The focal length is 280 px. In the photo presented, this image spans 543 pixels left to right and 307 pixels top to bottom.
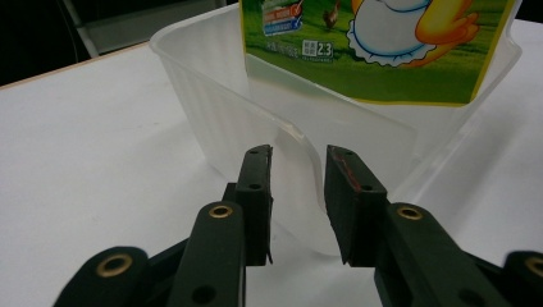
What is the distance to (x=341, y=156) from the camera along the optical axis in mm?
95

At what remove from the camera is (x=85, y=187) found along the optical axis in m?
0.198

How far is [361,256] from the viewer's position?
7.7cm

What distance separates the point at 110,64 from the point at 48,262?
26.3 cm

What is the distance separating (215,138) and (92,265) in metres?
0.124

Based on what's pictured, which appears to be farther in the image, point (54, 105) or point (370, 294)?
point (54, 105)

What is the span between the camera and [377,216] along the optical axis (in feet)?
0.243

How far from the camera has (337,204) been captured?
0.087 m

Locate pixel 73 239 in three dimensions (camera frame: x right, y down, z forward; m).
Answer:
(-0.120, 0.052, 0.167)

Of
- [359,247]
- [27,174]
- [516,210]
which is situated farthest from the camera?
[27,174]

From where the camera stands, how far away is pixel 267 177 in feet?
0.270

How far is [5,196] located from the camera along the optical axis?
195 mm

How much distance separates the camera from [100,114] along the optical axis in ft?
0.863

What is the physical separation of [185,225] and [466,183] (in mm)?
186

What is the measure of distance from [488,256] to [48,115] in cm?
36.4

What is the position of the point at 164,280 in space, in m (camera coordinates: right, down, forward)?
(-0.024, 0.028, 0.061)

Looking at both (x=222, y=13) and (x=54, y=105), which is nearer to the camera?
(x=222, y=13)

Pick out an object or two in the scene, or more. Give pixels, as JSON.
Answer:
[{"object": "clear plastic tub", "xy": [210, 109]}, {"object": "yellow-green stand-up drink pouch", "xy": [378, 49]}]
